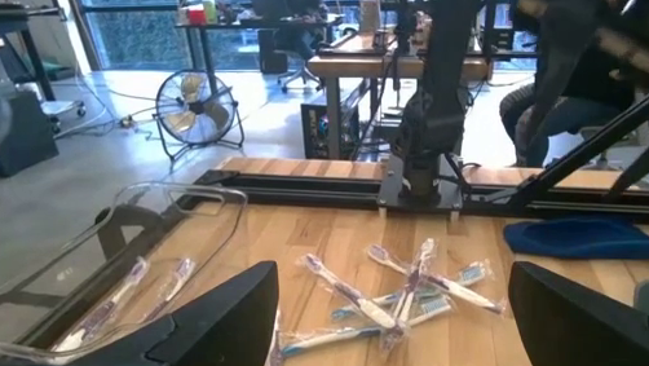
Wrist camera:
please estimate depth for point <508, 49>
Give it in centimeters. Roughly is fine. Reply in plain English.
Close to 204 cm.
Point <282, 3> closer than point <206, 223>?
No.
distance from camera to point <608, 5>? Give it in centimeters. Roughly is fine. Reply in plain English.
I'd estimate 22 cm.
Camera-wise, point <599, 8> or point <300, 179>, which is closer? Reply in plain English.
That would be point <599, 8>.
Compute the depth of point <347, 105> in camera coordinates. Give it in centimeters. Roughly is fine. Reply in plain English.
Its depth is about 249 cm.
